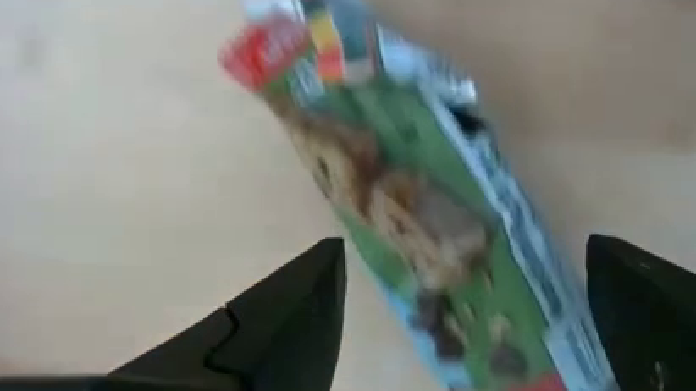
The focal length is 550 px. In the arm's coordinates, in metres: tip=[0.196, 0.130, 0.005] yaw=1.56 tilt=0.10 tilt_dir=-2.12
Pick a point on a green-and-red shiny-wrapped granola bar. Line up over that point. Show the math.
Green-and-red shiny-wrapped granola bar: at (417, 212)
Where the gripper would land: (461, 233)
Gap right in the picture ~ -0.010 m
Gap up in the picture ~ 0.005 m
Picture right, in the arm's axes = (cos(yaw), sin(yaw)) = (cos(1.56), sin(1.56)) = (0.011, 1.000)
Picture up, in the arm's axes = (-sin(yaw), cos(yaw)) = (-1.000, 0.011)
Move = gap right * picture right + gap up * picture up = -0.010 * (0.011, 1.000) + 0.005 * (-1.000, 0.011) = (-0.005, -0.010) m
Goal = tip + move = (0.196, 0.130) + (-0.005, -0.010) = (0.191, 0.120) m
Distance to move = sqrt((-0.005)**2 + (-0.010)**2) = 0.011 m
Lined up before the move (within 0.02 m)? 0.011 < 0.02, so yes
